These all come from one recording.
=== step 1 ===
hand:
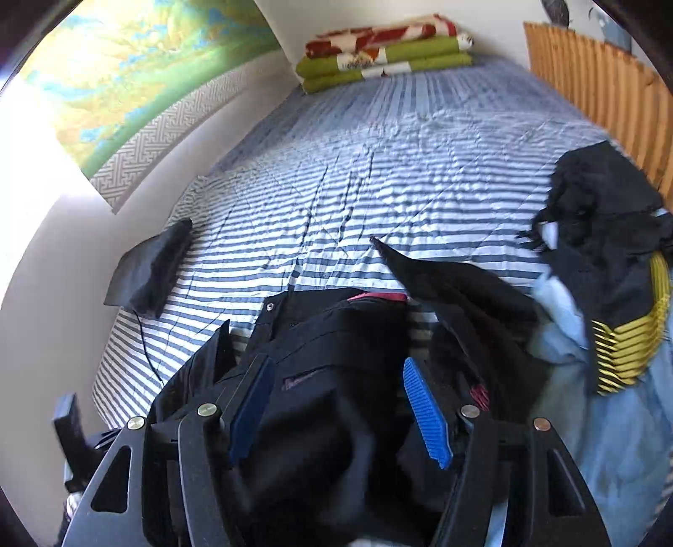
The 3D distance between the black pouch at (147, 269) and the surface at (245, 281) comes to 309 mm.
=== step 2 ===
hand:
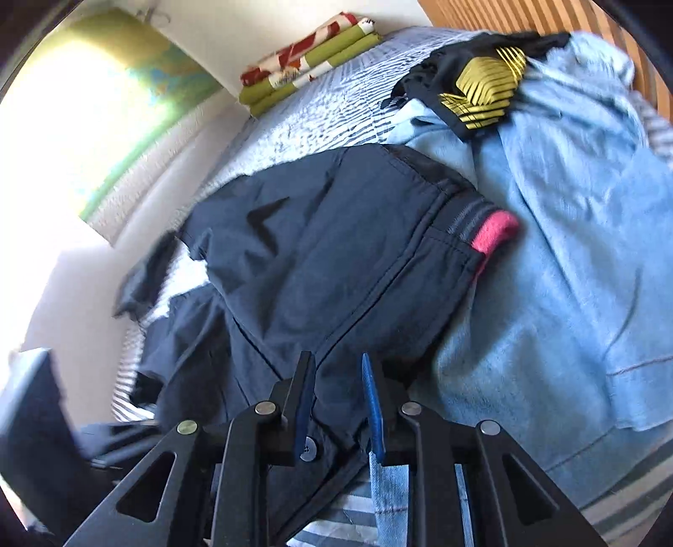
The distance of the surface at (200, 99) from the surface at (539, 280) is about 1955 mm.
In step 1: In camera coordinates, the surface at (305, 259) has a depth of 426 mm.
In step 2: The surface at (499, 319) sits 117 mm from the camera.
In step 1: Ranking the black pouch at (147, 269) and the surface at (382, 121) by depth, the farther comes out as the surface at (382, 121).
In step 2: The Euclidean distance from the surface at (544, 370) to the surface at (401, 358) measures 77 mm.
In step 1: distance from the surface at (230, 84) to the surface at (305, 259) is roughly 1185 mm
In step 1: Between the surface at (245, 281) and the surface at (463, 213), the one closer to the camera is the surface at (463, 213).
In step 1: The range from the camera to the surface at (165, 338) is 478 mm.
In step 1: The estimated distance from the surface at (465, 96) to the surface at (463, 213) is 583 mm.
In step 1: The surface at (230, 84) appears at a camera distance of 912 mm.
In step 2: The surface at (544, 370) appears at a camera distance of 91 mm.
